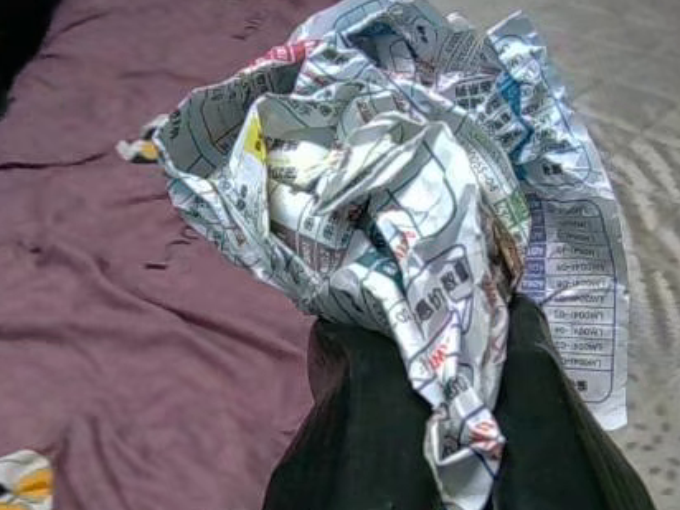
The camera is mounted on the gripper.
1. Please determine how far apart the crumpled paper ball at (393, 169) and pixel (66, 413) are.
I'd say 472 millimetres.
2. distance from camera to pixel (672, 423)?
I'd say 446 millimetres.
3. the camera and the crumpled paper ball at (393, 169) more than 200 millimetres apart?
no
